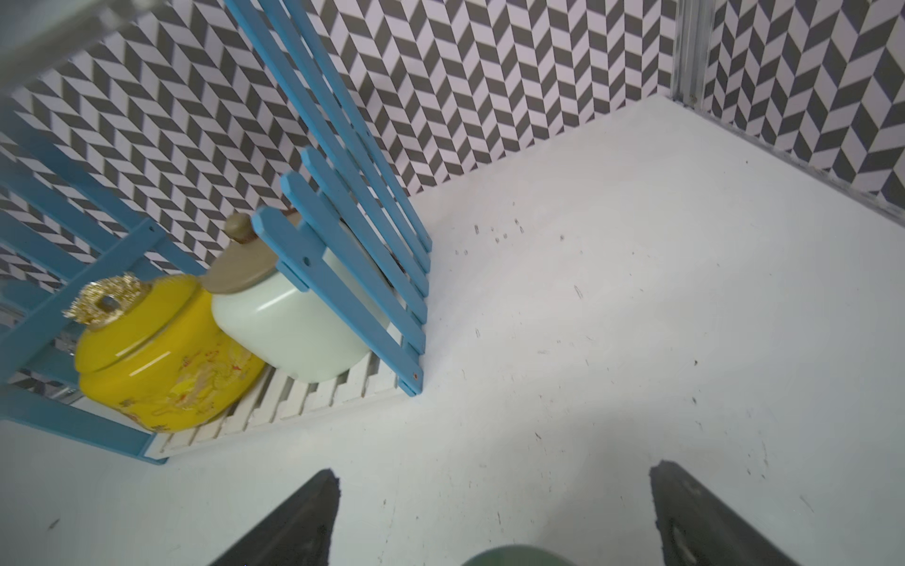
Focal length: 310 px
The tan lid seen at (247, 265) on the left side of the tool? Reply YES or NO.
YES
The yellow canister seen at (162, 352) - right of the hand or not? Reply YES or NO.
NO
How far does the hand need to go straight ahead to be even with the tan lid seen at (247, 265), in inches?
6.1 inches
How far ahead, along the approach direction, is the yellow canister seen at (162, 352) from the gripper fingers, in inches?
5.7 inches
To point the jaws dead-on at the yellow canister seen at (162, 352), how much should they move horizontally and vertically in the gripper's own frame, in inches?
10.1 inches to the left, then 2.5 inches down
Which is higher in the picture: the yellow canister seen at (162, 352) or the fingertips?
the yellow canister seen at (162, 352)
